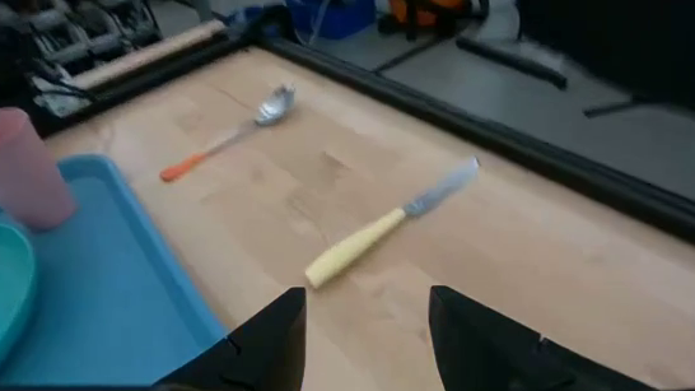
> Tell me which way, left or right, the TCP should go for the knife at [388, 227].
right
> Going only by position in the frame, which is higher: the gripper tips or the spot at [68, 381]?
the gripper tips
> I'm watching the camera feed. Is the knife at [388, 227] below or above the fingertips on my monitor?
above
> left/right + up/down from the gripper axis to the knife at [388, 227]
right by 4.5cm; down by 7.2cm
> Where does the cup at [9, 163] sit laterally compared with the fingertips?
left by 30.6cm
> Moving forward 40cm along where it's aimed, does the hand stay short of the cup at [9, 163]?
no
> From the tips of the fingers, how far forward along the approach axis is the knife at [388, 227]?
25.4cm
